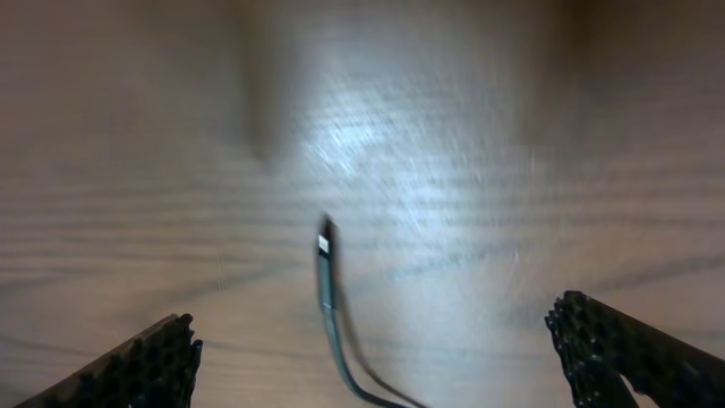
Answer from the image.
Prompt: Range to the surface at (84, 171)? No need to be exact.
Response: It's about 13 centimeters away.

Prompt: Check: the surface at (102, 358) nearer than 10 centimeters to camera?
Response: Yes

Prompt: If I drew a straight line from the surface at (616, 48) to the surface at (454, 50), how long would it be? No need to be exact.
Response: The distance is about 4 centimeters.

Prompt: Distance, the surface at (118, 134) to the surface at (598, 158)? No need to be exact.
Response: roughly 15 centimeters

